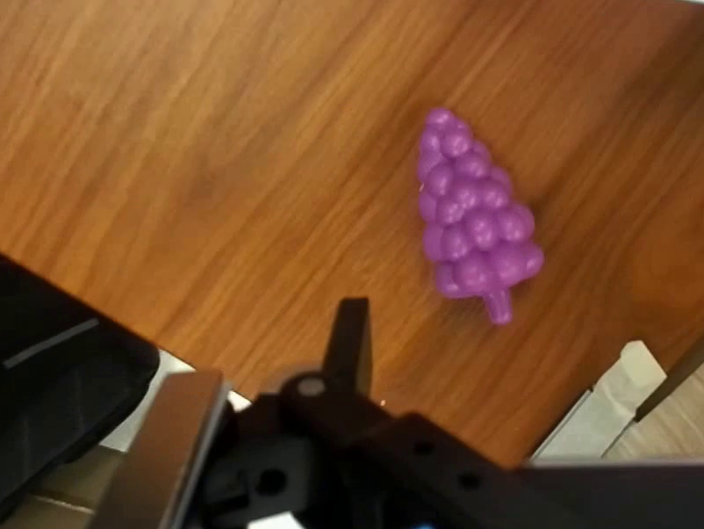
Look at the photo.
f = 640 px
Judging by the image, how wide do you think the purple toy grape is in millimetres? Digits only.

36

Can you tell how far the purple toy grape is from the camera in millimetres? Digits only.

237

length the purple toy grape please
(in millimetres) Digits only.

86

